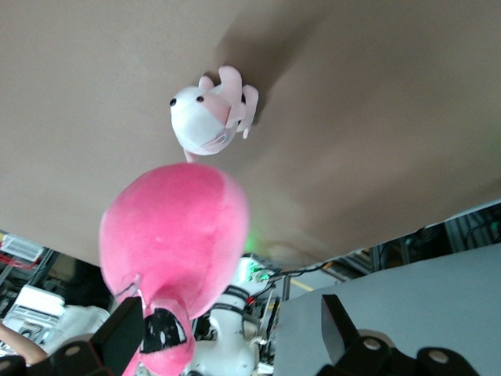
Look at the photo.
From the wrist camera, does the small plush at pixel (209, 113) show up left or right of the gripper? left
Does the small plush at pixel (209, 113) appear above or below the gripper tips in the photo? above
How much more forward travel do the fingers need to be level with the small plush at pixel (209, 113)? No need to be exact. 13 inches
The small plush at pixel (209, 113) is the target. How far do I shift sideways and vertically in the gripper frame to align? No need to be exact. left 2 inches; up 6 inches
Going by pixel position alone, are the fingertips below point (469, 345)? no
